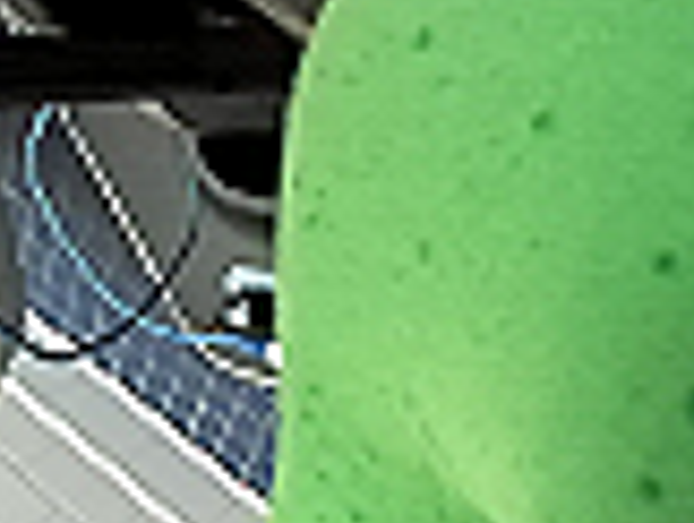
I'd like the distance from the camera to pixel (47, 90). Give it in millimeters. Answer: 222
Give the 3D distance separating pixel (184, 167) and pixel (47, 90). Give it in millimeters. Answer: 288
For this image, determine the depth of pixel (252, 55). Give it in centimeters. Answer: 27.9
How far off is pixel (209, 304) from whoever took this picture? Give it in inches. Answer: 21.5
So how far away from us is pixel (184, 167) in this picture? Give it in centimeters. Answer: 51.0
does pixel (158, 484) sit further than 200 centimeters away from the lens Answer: No
